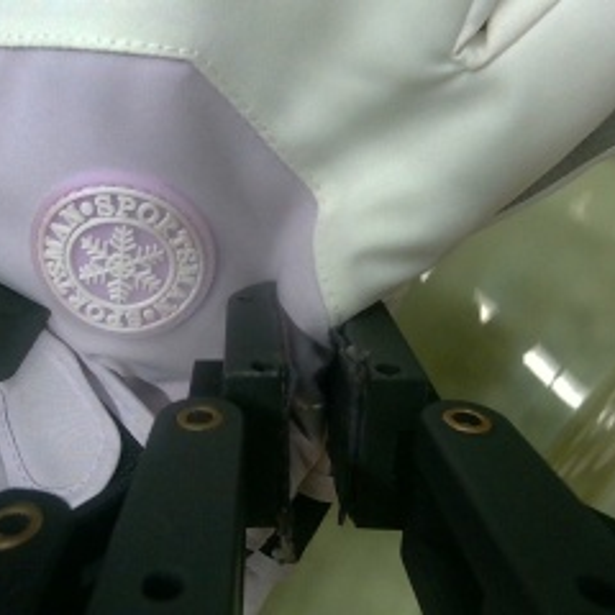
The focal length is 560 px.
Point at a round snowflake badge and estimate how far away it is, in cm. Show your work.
Location: (121, 260)
Edges: (60, 197), (180, 317)
Span in pixels = sqrt((180 - 60)**2 + (317 - 197)**2) = 170 px
Actual span ~ 2.8 cm
Depth = focal length * actual span / span in pixels = 560 * 2.8 / 170 = 9.2 cm
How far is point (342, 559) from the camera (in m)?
0.167
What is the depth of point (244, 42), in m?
0.077
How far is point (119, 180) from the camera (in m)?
0.086
